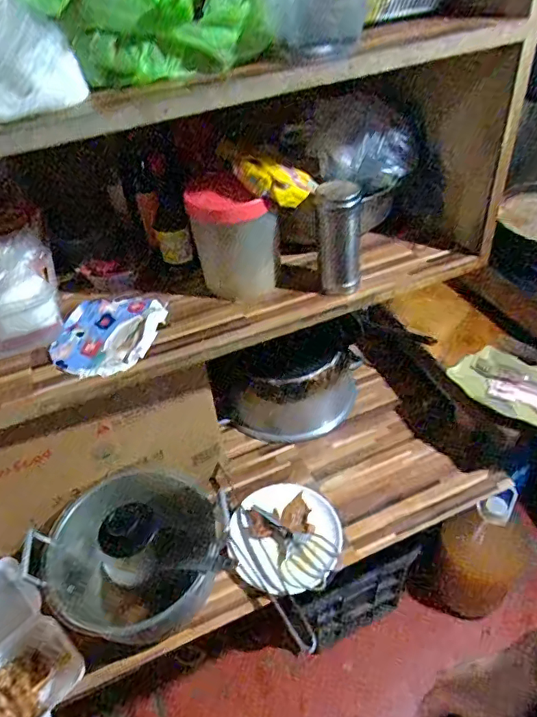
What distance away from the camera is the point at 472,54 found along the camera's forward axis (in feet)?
1.926

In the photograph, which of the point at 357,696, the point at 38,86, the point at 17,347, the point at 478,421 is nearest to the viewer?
the point at 38,86

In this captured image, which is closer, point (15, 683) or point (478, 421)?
point (15, 683)

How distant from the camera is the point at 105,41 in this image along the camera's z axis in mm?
490

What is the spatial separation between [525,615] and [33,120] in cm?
151.6

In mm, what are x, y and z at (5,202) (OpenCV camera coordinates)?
(-372, -221, 704)

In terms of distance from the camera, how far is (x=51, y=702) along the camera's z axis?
728mm

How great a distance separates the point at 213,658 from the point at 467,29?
4.537ft

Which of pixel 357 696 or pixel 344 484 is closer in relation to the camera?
pixel 344 484

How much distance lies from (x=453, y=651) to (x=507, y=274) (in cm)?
96.2

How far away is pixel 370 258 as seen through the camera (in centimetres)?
80.5

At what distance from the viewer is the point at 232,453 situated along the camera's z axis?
1029 millimetres

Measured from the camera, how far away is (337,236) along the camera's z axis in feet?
2.280

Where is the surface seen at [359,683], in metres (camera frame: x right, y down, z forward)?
(0.222, 0.792, 1.215)

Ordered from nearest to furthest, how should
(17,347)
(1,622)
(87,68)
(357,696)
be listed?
(87,68)
(17,347)
(1,622)
(357,696)

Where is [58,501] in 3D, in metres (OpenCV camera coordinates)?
(-0.343, 0.233, 0.811)

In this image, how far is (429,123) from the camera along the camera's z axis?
71.4 centimetres

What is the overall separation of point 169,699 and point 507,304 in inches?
47.69

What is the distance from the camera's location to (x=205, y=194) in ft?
2.196

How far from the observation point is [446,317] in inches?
42.38

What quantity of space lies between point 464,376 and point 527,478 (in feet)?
1.712

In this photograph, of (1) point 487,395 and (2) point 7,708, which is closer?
(2) point 7,708

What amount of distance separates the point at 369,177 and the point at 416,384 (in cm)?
47.4
